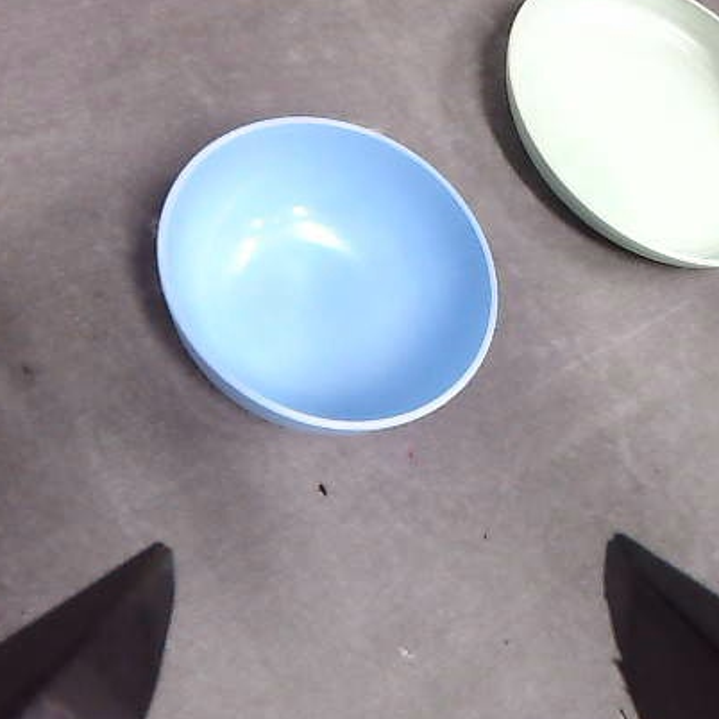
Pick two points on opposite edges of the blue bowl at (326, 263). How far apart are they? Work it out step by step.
Real size ≈ 13.6 cm
Opposite edges: (160, 275), (494, 275)
Size in pixels = 494 − 160 = 334 px
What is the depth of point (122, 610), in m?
0.102
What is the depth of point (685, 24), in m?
0.515
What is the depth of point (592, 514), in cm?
37.6
